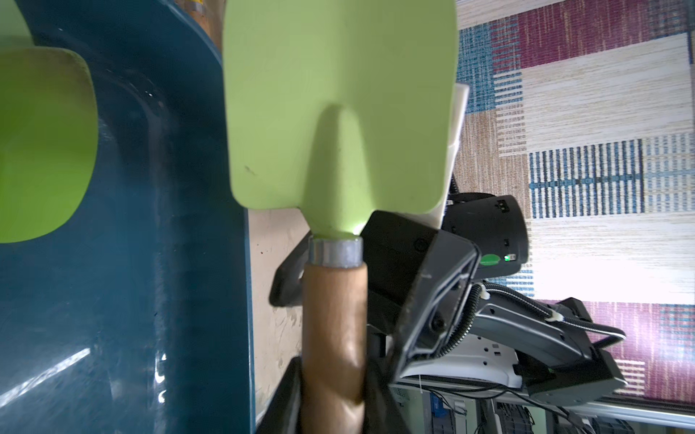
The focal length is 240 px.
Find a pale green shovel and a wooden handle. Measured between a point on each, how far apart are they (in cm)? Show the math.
Pale green shovel: pixel (341, 71), depth ≈ 6.5 cm
Wooden handle: pixel (334, 296), depth ≈ 7.3 cm
Gap in the image plane ≈ 5.9 cm
Depth gap = 7.3 - 6.5 = 0.8 cm
Total distance = sqrt(gap in the image plane^2 + depth gap^2) = sqrt(5.9^2 + 0.8^2) = 6.0 cm
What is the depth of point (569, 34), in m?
0.537
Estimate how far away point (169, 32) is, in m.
0.159
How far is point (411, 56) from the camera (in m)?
0.064
